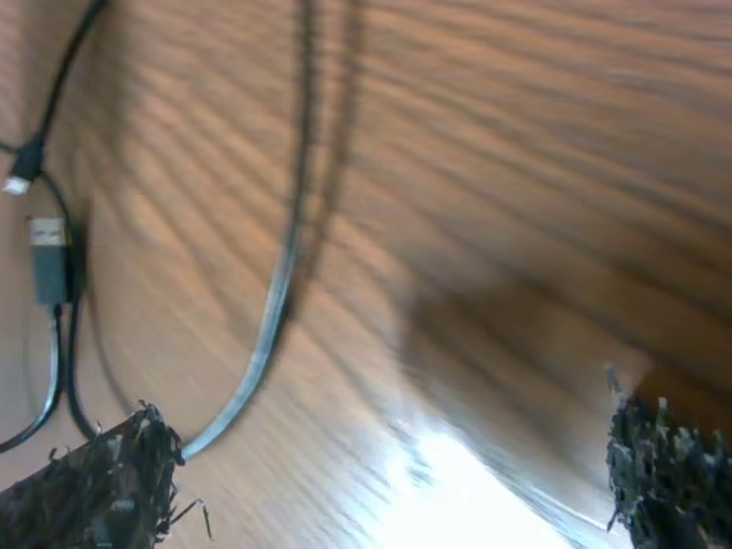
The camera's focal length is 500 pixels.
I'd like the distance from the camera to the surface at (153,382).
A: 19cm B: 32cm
A
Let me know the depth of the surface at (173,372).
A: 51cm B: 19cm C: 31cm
B
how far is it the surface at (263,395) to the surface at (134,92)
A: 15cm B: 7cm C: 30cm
A
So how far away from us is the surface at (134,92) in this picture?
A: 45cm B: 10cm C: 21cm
C
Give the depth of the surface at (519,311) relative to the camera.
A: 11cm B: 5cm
A
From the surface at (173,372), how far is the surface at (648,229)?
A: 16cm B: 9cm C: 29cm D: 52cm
A
